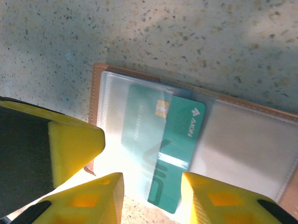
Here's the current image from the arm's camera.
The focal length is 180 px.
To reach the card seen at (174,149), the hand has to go right.
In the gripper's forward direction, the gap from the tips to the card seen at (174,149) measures 30 millimetres.
